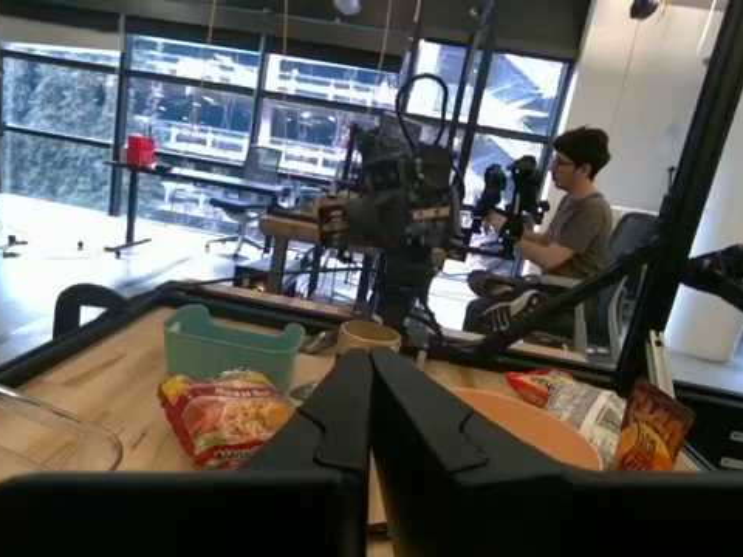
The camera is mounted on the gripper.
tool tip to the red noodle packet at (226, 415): 13.2in
